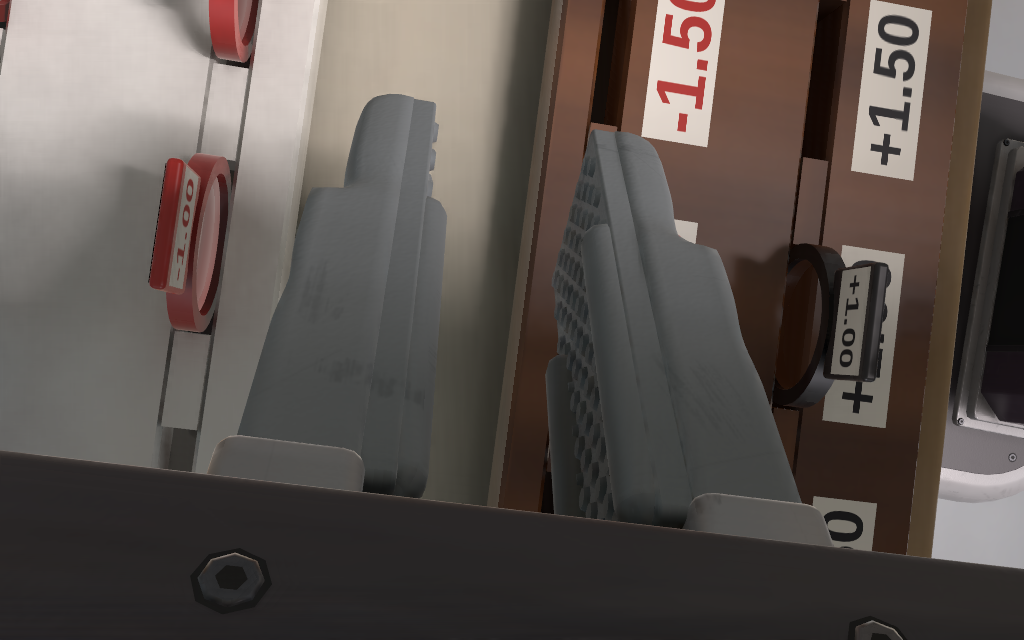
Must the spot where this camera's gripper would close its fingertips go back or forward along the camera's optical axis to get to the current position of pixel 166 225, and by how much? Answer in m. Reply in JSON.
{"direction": "forward", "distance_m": 0.022}

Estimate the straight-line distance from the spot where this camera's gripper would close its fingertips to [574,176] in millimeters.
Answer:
74

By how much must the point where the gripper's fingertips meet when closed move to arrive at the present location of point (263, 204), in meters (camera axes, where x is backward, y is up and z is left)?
(-0.064, 0.006, 0.053)

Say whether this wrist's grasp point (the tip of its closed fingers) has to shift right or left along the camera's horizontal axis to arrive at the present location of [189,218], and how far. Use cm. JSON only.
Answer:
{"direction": "left", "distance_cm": 5.9}

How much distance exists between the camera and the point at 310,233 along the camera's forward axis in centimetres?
10.9

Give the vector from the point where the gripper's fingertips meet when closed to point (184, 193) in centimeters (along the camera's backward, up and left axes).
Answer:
(-2.6, 0.3, 5.8)

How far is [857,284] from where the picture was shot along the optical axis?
7.82 inches

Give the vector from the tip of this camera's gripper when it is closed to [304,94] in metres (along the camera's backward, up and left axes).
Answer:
(-0.066, 0.031, 0.045)

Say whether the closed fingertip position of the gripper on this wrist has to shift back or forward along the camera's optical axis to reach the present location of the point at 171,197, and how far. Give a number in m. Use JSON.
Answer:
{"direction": "forward", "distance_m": 0.022}

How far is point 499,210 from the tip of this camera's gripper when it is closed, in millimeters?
90

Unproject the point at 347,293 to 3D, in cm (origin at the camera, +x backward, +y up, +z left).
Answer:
(-10.1, 0.3, 1.7)

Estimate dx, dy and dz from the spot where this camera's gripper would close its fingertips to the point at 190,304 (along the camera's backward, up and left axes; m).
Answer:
(-0.043, -0.017, 0.063)

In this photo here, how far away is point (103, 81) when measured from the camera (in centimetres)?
21.2

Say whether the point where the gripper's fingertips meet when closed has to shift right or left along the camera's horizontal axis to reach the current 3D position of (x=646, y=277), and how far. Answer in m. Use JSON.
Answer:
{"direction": "right", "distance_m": 0.018}

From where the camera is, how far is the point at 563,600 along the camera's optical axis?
0.209 ft

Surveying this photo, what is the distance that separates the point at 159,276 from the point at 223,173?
43 millimetres

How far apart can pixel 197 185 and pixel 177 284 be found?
0.021 m

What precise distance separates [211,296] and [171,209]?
4.8 centimetres

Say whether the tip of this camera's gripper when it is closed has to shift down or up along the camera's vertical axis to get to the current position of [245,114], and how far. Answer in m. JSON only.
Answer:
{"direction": "up", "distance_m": 0.026}

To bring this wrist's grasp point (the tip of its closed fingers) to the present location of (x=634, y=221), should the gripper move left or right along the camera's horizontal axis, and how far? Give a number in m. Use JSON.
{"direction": "right", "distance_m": 0.018}
